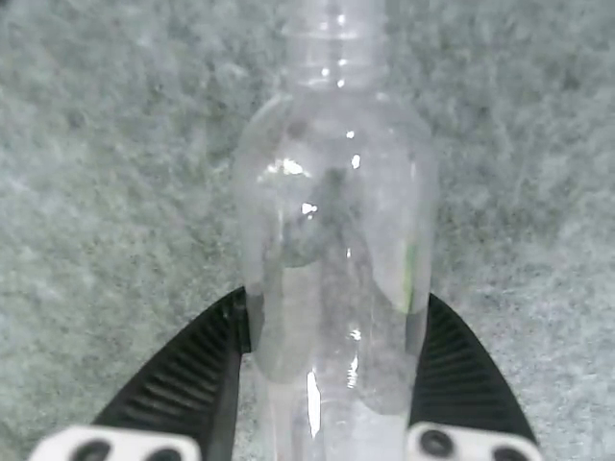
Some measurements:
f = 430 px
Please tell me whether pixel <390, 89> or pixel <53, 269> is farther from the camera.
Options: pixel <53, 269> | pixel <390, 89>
pixel <53, 269>

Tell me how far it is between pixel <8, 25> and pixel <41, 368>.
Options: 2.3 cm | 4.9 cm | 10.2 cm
10.2 cm

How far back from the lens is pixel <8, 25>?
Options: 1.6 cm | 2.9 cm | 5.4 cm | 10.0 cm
10.0 cm

